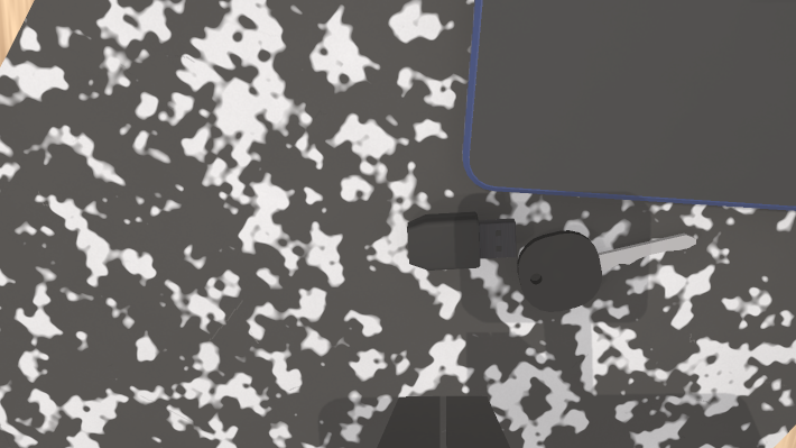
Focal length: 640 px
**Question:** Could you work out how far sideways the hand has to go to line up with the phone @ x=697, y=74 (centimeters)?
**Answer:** 7.7 cm right

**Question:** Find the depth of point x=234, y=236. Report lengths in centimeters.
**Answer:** About 21.3 cm

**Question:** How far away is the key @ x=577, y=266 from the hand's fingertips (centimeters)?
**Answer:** About 11.0 cm

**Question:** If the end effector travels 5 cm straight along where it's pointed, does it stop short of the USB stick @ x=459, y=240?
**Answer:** Yes

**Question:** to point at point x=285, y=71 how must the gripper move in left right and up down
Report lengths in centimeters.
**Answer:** 4.8 cm left / 5.0 cm up

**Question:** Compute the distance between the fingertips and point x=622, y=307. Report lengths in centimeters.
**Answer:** About 12.4 cm

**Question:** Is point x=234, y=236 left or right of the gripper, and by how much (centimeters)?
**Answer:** 6.9 cm left

